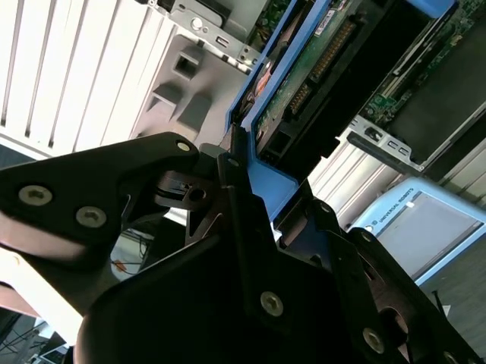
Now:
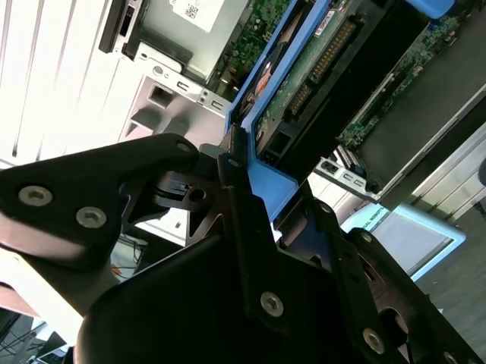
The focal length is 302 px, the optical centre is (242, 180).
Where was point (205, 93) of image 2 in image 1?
[246, 50]
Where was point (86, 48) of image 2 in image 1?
[107, 17]
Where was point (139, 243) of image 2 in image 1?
[145, 237]
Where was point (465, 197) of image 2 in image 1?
out of view
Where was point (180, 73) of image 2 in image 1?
[220, 27]
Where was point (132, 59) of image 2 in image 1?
[169, 10]
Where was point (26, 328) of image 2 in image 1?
[29, 326]
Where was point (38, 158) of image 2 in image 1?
[51, 140]
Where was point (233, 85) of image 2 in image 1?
hidden
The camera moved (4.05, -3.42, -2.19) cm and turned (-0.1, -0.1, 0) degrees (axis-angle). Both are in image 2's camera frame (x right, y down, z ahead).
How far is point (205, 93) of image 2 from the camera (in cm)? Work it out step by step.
In image 1: (246, 50)
Lens distortion: small
Corrected for the turn = (246, 50) rotated by (0.1, 0.1, 0) degrees = (247, 49)
Shift in y = 49 - 93 = -44 px
Pixels from centre = 49 - 180 = -131 px
Depth = (focal length · move down - pixels from centre · move ahead) / shift = (302 · (-3.42) - (-131) · (-2.19)) / (-44) = (-1032.84 - 286.89) / (-44) = -1319.73 / (-44) = 30.0 cm
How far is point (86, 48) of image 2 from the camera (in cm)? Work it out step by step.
In image 1: (107, 17)
Lens distortion: small
Corrected for the turn = (107, 17) rotated by (0.1, 0.1, 0) degrees = (108, 16)
Shift in y = 16 - 48 = -32 px
Pixels from centre = 16 - 180 = -164 px
Depth = (focal length · move down - pixels from centre · move ahead) / shift = (302 · (-3.42) - (-164) · (-2.19)) / (-32) = (-1032.84 - 359.16) / (-32) = -1392 / (-32) = 43.5 cm
